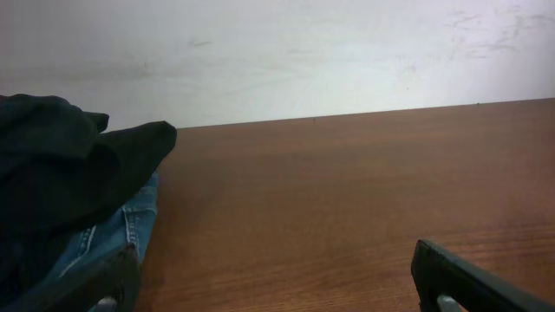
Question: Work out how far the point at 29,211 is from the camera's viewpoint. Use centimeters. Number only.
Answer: 19.4

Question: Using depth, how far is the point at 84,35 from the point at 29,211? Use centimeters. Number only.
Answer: 44.2

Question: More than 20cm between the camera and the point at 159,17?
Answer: Yes

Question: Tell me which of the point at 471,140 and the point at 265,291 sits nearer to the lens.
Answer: point at 265,291

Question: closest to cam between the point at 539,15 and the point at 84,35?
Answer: point at 84,35

